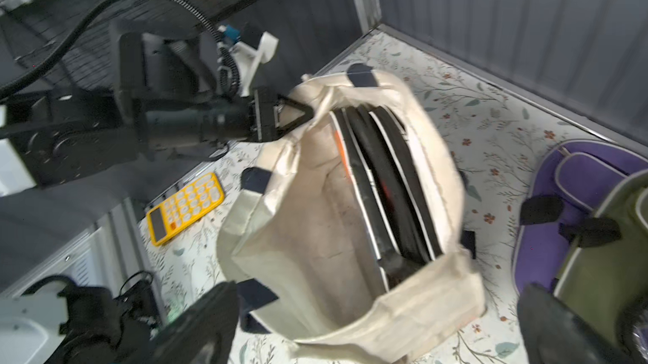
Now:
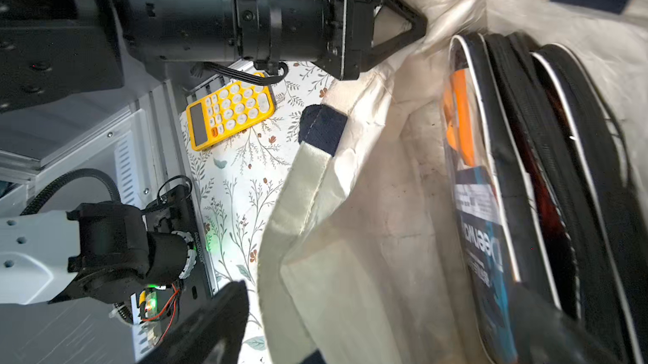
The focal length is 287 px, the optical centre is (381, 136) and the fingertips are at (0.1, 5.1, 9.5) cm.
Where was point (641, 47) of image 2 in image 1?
[395, 98]
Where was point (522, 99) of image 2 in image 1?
[362, 134]
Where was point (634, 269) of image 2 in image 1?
[422, 205]
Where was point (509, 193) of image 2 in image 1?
[360, 181]
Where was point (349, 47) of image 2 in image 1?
[262, 125]
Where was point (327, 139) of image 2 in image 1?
[258, 185]
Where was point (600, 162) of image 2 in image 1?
[401, 156]
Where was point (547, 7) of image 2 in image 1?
[362, 89]
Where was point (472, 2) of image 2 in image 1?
[331, 94]
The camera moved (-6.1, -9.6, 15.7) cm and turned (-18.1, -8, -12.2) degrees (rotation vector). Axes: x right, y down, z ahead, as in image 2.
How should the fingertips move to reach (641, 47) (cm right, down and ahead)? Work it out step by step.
In image 1: (395, 98)
Lens distortion: small
With the camera's turn undone = (395, 98) rotated by (18.1, 8, 12.2) degrees = (458, 6)
Parallax in x = 458 − 641 = -183 px
Pixels from centre = 458 − 381 = 77 px
Depth = (focal length × move right − pixels from centre × move ahead) / parallax = (287 × (-6.1) − 77 × 15.7) / (-183) = (-1750.7 − 1208.9) / (-183) = -2959.6 / (-183) = 16.2 cm
Right of the camera ≈ 14.7 cm
Down from the camera ≈ -4.7 cm
From the fingertips = (right, down, depth) − fingertips = (14.7, -4.7, 16.2) − (0.1, 5.1, 9.5) = (14.6, -9.8, 6.7) cm
Would the fingertips close on that exact spot? no
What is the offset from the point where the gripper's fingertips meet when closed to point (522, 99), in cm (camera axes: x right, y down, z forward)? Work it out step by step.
In image 1: (362, 134)
Lens distortion: small
With the camera's turn undone = (362, 134) rotated by (18.1, 8, 12.2) degrees = (413, 41)
Parallax in x = 413 − 522 = -109 px
Pixels from centre = 413 − 381 = 32 px
Depth = (focal length × move right − pixels from centre × move ahead) / parallax = (287 × (-6.1) − 32 × 15.7) / (-109) = (-1750.7 − 502.4) / (-109) = -2253.1 / (-109) = 20.7 cm
Right of the camera ≈ 10.1 cm
Down from the camera ≈ -2.4 cm
From the fingertips = (right, down, depth) − fingertips = (10.1, -2.4, 20.7) − (0.1, 5.1, 9.5) = (10.0, -7.5, 11.2) cm
Would the fingertips close on that exact spot? no
